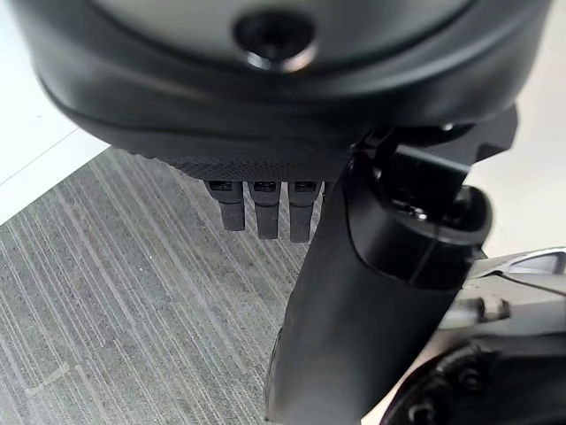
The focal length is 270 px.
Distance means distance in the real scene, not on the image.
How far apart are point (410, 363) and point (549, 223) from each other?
1.526 ft

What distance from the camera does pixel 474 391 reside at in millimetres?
62

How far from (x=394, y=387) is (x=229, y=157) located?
79mm

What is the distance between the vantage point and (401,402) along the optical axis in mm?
76

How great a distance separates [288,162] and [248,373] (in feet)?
2.013

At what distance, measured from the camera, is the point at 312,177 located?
0.278 ft

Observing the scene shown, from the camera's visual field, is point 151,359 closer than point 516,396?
No

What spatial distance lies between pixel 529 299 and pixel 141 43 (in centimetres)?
11.6

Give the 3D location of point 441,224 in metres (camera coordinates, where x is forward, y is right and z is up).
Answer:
(0.058, 0.031, 0.000)

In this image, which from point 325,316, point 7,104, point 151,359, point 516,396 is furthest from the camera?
point 151,359

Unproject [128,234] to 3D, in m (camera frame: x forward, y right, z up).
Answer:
(0.621, -0.387, -0.023)

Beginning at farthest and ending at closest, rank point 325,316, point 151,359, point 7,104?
1. point 151,359
2. point 7,104
3. point 325,316

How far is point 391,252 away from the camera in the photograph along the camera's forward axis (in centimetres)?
5.9

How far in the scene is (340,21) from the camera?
0.044 m

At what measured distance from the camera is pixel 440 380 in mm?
68

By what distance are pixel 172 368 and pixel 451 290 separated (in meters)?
0.676

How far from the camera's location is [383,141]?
0.061 meters

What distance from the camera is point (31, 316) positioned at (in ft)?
2.015

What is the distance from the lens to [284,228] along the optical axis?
0.598 m

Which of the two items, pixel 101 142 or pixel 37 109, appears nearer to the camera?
pixel 37 109

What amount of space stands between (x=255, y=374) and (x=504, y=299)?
60.0cm

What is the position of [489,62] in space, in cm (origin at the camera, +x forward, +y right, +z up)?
(4.8, 3.5, 2.9)

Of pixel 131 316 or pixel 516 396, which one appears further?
pixel 131 316
